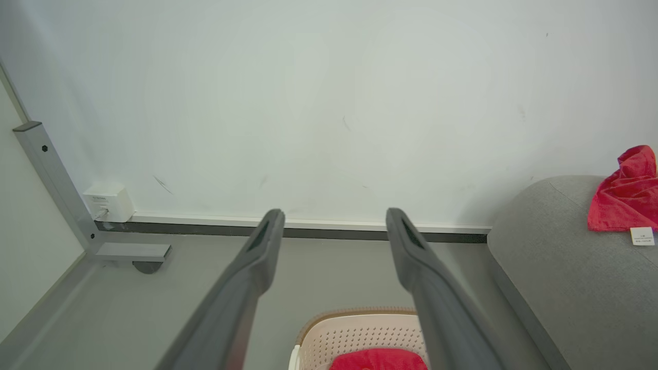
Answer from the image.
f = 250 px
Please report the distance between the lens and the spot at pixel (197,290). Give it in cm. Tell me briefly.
Roughly 61.1 cm from the viewpoint.

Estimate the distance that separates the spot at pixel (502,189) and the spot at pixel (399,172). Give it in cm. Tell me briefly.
Just about 32.8 cm.

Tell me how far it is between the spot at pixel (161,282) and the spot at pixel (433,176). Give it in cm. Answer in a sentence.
That's roughly 76.6 cm.

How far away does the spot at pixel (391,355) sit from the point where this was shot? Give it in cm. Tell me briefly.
Around 48.4 cm.

